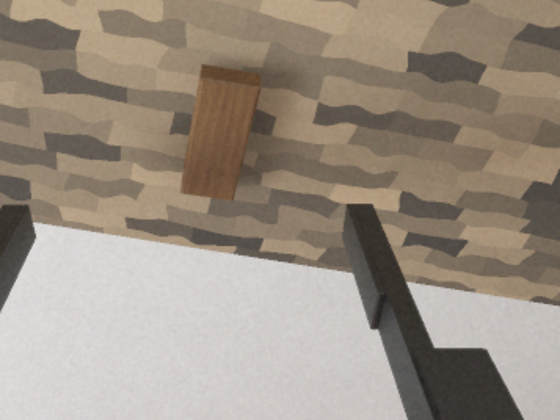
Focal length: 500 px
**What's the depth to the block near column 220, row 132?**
Estimated at 17.9cm.

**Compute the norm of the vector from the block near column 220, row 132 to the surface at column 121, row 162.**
Around 4.8cm.

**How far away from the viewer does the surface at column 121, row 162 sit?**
19.8cm or so.

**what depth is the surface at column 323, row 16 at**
It's 16.9cm away.

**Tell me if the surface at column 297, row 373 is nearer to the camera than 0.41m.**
Yes

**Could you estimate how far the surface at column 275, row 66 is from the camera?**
I'd estimate 17.9cm.

